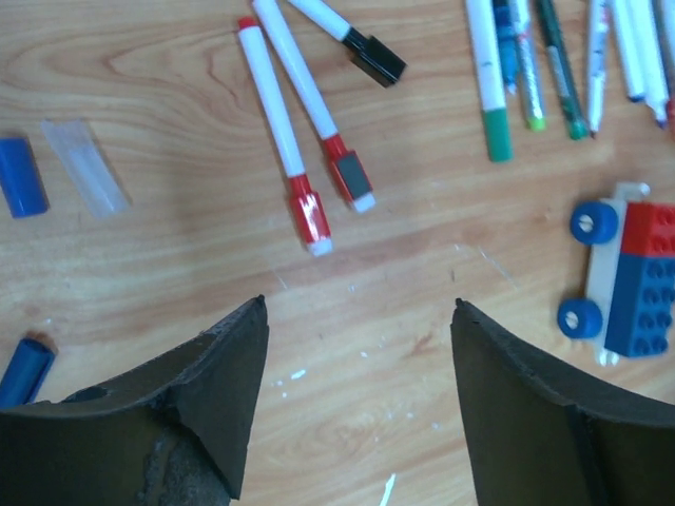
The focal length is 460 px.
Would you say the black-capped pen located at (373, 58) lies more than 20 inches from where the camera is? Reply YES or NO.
NO.
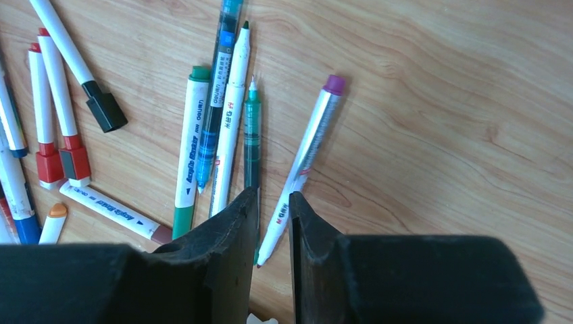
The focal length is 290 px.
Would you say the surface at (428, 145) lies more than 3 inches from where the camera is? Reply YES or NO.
YES.
